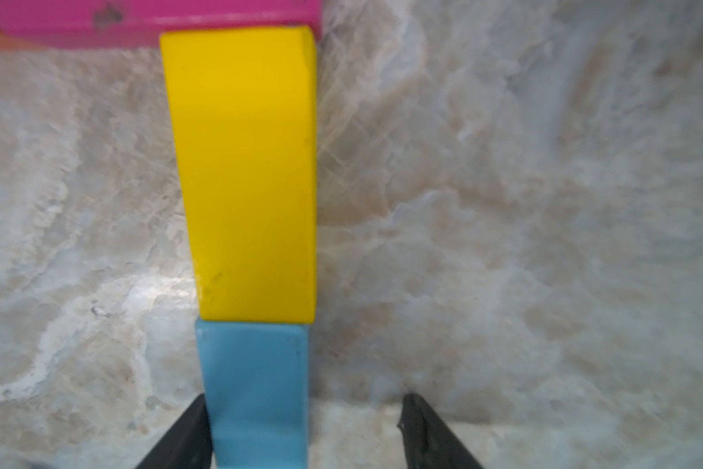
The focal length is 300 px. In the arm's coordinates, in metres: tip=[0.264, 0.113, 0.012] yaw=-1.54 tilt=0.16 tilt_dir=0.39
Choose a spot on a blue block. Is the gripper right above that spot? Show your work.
Blue block: pixel (254, 390)
Where the gripper would land: (315, 411)
Error right in the picture ≈ -0.016 m
Error up in the picture ≈ 0.017 m
Picture right, in the arm's axes = (cos(yaw), sin(yaw)) = (cos(-1.54), sin(-1.54)) = (0.031, -1.000)
Picture up, in the arm's axes = (-sin(yaw), cos(yaw)) = (1.000, 0.031)
Move = error right · picture right + error up · picture up = -0.016 · (0.031, -1.000) + 0.017 · (1.000, 0.031) = (0.017, 0.017) m
Goal = tip + move = (0.264, 0.113) + (0.017, 0.017) = (0.281, 0.130) m
Distance to move = √(0.017² + 0.017²) = 0.024 m
Lined up (within 0.02 m)? 0.024 ≥ 0.02, so no
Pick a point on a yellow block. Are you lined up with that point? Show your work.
Yellow block: pixel (248, 170)
Where the gripper would land: (315, 411)
Error right in the picture ≈ -0.014 m
Error up in the picture ≈ 0.071 m
Picture right, in the arm's axes = (cos(yaw), sin(yaw)) = (cos(-1.54), sin(-1.54)) = (0.031, -1.000)
Picture up, in the arm's axes = (-sin(yaw), cos(yaw)) = (1.000, 0.031)
Move = error right · picture right + error up · picture up = -0.014 · (0.031, -1.000) + 0.071 · (1.000, 0.031) = (0.071, 0.016) m
Goal = tip + move = (0.264, 0.113) + (0.071, 0.016) = (0.335, 0.129) m
Distance to move = √(0.071² + 0.016²) = 0.073 m
Lined up (within 0.02 m)? 0.073 ≥ 0.02, so no
